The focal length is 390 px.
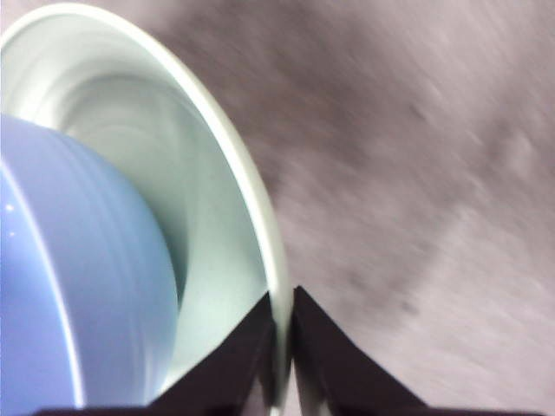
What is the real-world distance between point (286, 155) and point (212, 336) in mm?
86

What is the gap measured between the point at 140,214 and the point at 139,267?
0.022 m

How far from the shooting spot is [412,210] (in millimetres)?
160

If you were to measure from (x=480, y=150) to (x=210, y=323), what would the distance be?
0.394ft

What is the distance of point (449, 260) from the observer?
0.156m

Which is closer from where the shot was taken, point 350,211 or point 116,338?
point 116,338

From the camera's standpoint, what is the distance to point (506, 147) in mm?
144

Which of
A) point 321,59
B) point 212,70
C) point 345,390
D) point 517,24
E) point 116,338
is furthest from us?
point 212,70

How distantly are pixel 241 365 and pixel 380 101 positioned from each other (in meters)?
0.122

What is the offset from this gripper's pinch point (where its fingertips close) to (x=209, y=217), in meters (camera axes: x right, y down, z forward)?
(-0.028, -0.026, 0.019)

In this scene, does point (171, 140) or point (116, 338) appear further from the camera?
point (171, 140)

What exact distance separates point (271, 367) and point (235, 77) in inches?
5.46

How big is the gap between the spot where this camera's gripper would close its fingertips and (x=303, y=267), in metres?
0.061

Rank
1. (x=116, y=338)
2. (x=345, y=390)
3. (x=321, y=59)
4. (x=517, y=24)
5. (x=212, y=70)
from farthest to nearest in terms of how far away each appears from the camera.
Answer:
(x=212, y=70), (x=321, y=59), (x=517, y=24), (x=116, y=338), (x=345, y=390)

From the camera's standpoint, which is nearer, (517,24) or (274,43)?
(517,24)

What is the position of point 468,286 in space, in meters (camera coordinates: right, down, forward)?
(0.072, 0.031, 0.154)

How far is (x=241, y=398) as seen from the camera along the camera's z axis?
0.068 m

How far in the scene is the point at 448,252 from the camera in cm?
15.6

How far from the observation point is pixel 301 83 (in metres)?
0.175

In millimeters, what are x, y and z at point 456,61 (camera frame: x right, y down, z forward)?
(65, -55, 148)

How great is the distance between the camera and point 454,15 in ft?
0.480

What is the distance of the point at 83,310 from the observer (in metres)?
0.092

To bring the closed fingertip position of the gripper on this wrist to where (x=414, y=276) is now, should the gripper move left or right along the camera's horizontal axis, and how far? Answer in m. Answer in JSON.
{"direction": "right", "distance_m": 0.053}

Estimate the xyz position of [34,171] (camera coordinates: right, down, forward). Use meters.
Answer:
(-0.064, -0.009, 0.100)

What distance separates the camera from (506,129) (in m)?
0.143

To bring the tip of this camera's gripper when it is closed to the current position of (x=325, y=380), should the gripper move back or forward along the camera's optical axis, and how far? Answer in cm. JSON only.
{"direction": "back", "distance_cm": 5.0}

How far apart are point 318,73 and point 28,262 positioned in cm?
14.7
